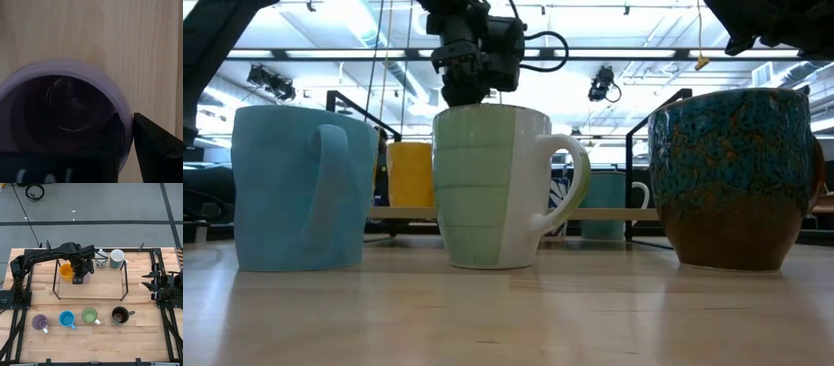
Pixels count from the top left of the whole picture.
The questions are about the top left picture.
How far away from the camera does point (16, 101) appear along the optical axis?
0.119m

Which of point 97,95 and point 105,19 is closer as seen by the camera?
point 97,95

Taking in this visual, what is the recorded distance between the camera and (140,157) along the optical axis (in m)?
0.086

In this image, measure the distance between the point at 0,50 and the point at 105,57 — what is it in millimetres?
126

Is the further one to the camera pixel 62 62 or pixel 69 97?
pixel 69 97

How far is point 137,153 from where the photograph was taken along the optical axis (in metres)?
0.090

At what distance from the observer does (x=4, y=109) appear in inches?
4.26

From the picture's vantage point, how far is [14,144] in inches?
4.55

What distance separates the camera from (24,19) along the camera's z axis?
18.1 centimetres

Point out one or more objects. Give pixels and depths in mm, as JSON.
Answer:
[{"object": "small lavender ceramic mug", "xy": [55, 119], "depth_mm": 148}]

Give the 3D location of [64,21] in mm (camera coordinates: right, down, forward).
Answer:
(-28, -75, 183)

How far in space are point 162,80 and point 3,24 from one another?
20.1 centimetres

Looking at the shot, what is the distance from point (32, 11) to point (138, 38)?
4.66 inches

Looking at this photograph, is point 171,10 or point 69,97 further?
point 171,10

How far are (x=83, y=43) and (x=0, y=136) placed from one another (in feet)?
0.403

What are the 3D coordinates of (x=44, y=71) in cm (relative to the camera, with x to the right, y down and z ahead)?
(-2.3, -1.0, 8.5)

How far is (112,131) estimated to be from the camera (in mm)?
76

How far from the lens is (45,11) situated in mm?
181
